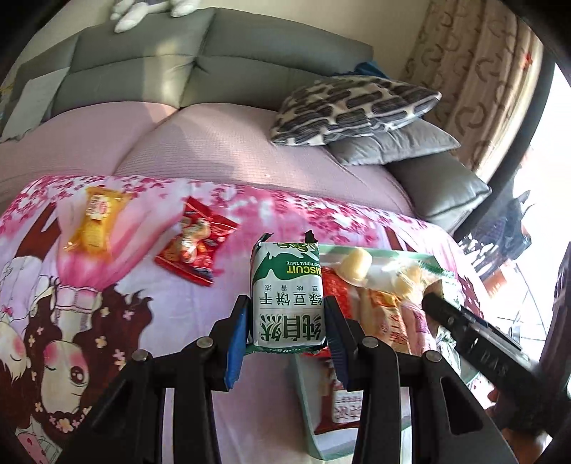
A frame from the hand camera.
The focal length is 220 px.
Q: Between the box at (x=410, y=255) and the green-and-white biscuit pack at (x=287, y=296), how far is it? Reply in plain English.
A: Best guess: 29.1 cm.
Q: Need to know the nearer one: the grey cushion at (x=392, y=142) or the spot at pixel (x=328, y=201). Reply in plain English.
A: The spot at pixel (x=328, y=201) is in front.
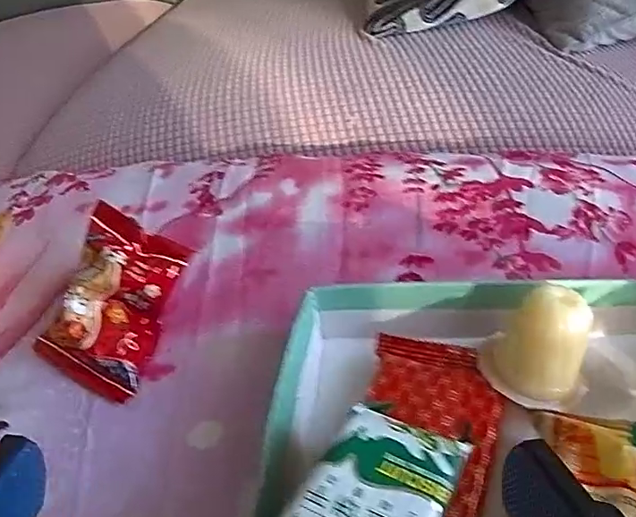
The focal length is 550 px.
Q: Between the pale jelly cup at (x=544, y=342) and the mint-green box at (x=271, y=453), how far is it? Reply in plain English.
A: Best guess: 10.7 cm.
Q: Need to know the nearer one: the pale jelly cup at (x=544, y=342) or the spot at pixel (x=4, y=168). Reply in plain English.
A: The pale jelly cup at (x=544, y=342) is in front.
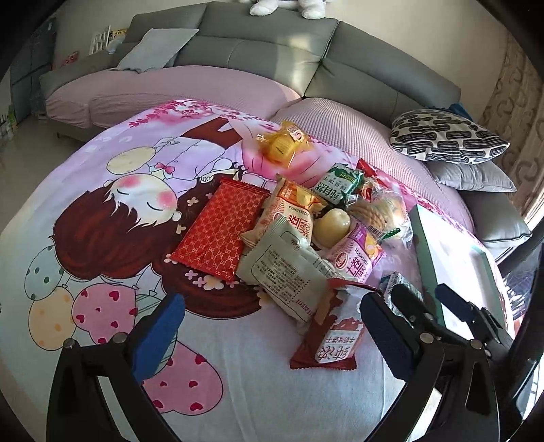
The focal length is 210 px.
Q: Between the red-white packet at (x=336, y=336) and the cartoon-print cloth at (x=101, y=211), how far is it? Reply in plain English.
A: Best guess: 25.2 cm.
Q: Need to know the nearer one: the cartoon-print cloth at (x=101, y=211) or the yellow packet at (x=284, y=145). Reply in plain English.
A: The cartoon-print cloth is in front.
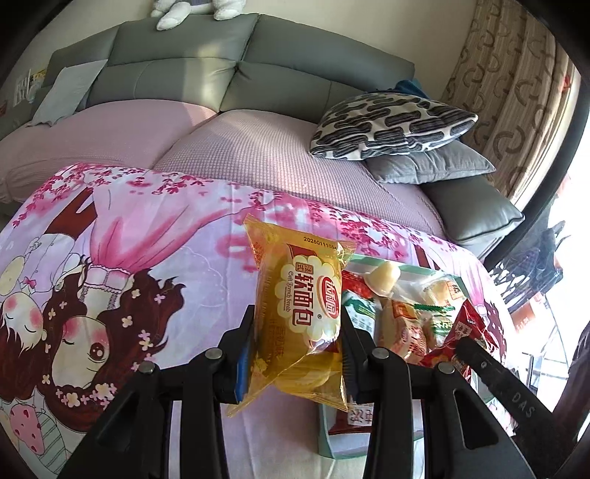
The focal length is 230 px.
Q: Between the cartoon-print cloth at (x=129, y=258) and the yellow soft-bread packet at (x=298, y=317), how far is it? Reply in plain English.
A: Best guess: 22.7 cm.
Q: Need to know the nearer one: the yellow soft-bread packet at (x=298, y=317) or the cartoon-print cloth at (x=129, y=258). Reply in plain English.
A: The yellow soft-bread packet is in front.
